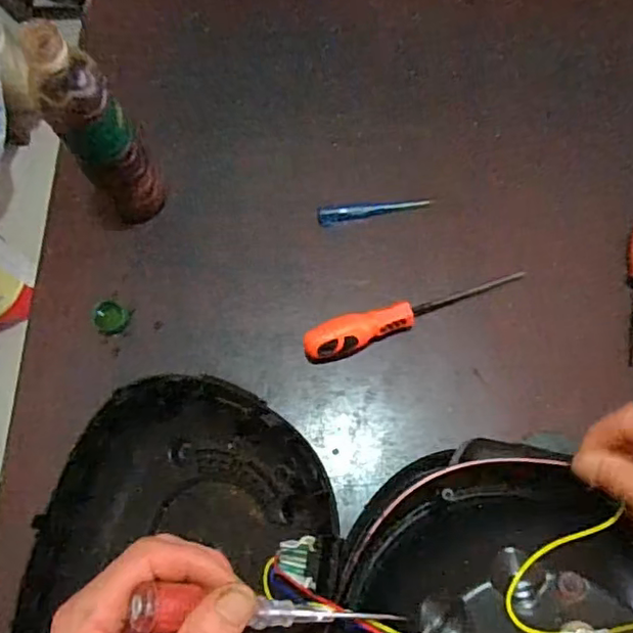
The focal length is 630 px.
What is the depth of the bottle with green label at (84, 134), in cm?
55.5
